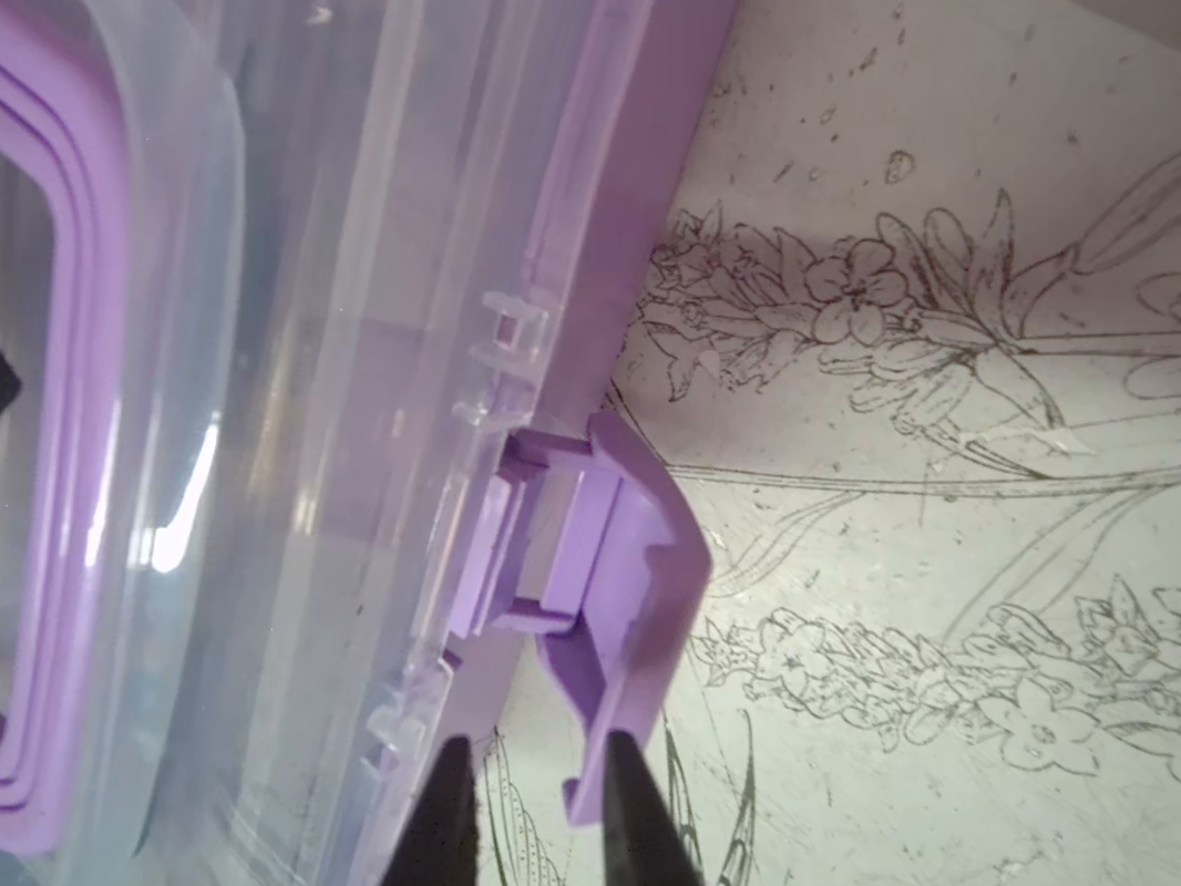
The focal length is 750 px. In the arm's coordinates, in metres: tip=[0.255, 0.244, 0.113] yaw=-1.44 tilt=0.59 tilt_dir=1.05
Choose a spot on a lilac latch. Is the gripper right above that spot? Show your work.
Lilac latch: pixel (596, 556)
Spot straight below the gripper: (633, 659)
Gap right in the picture ≈ -0.013 m
Gap up in the picture ≈ 0.011 m
Picture right, in the arm's axes = (cos(yaw), sin(yaw)) = (cos(-1.44), sin(-1.44)) = (0.130, -0.991)
Picture up, in the arm's axes = (-sin(yaw), cos(yaw)) = (0.991, 0.130)
Move = gap right × picture right + gap up × picture up = -0.013 × (0.130, -0.991) + 0.011 × (0.991, 0.130) = (0.009, 0.014) m
Target = tip + move = (0.255, 0.244) + (0.009, 0.014) = (0.264, 0.258) m
Distance to move = √(0.009² + 0.014²) = 0.017 m
Lined up (within 0.02 m)? 0.017 < 0.02, so yes
